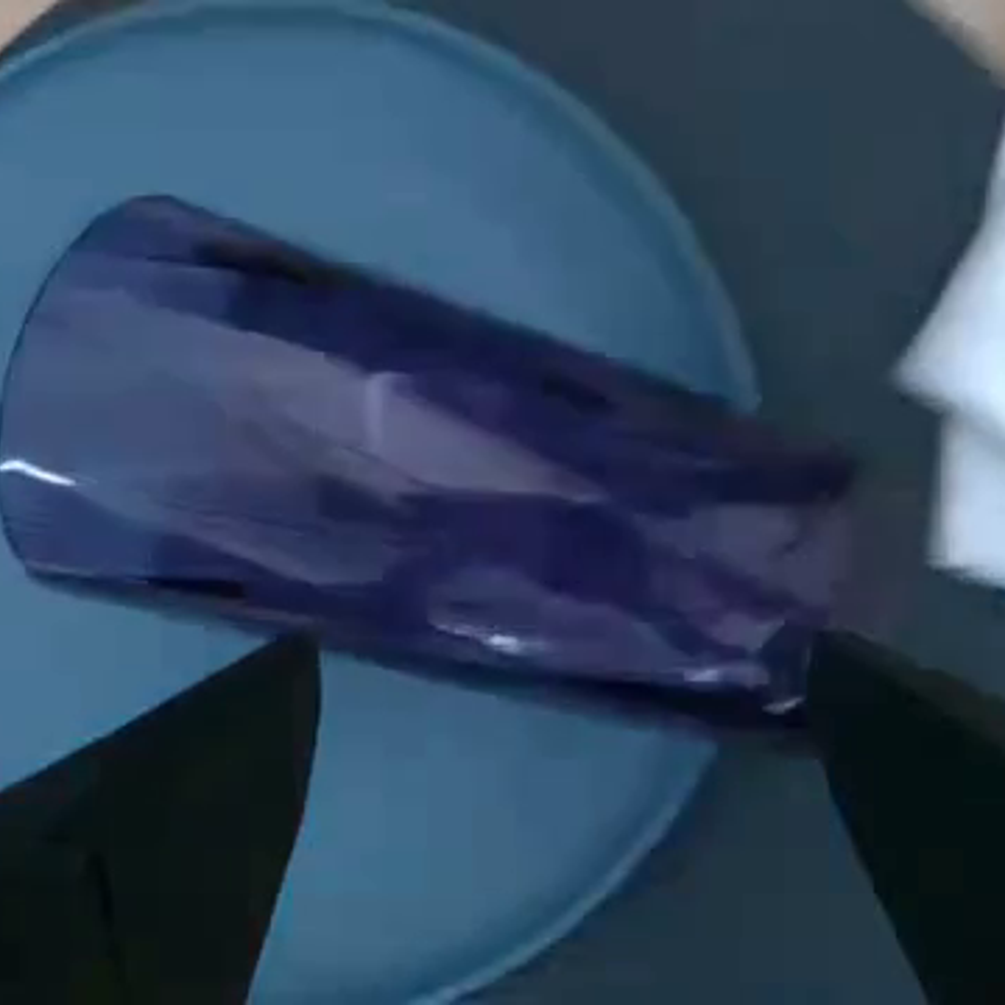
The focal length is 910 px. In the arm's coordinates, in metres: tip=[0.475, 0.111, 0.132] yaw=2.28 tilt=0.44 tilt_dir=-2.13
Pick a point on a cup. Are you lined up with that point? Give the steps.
Cup: at (414, 489)
Spot straight below the gripper: (575, 623)
Gap right in the image ≈ -0.030 m
Gap up in the image ≈ 0.026 m
Image right, in the arm's axes = (cos(yaw), sin(yaw)) = (cos(2.28), sin(2.28)) = (-0.651, 0.759)
Image up, in the arm's axes = (-sin(yaw), cos(yaw)) = (-0.759, -0.651)
Move = gap right × image right + gap up × image up = -0.030 × (-0.651, 0.759) + 0.026 × (-0.759, -0.651) = (0.000, -0.040) m
New position = tip + move = (0.475, 0.111) + (0.000, -0.040) = (0.475, 0.071) m
Length of the move = √(0.000² + (-0.040)²) = 0.040 m
Lined up (within 0.02 m)? 0.040 ≥ 0.02, so no
